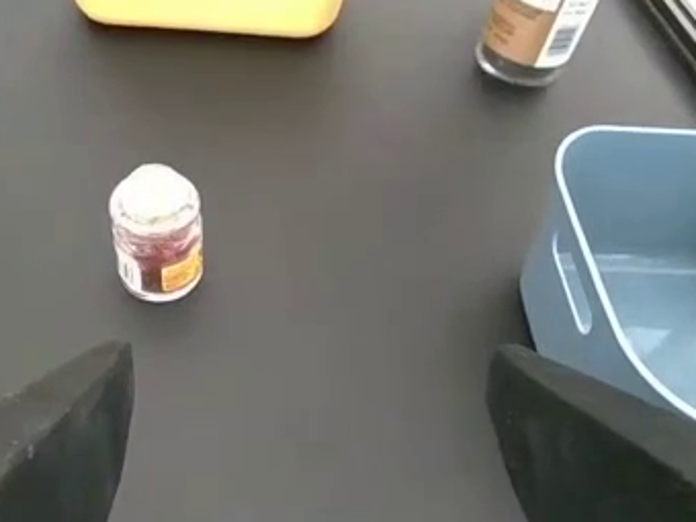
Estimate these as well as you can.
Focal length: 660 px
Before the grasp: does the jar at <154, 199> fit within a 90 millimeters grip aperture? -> yes
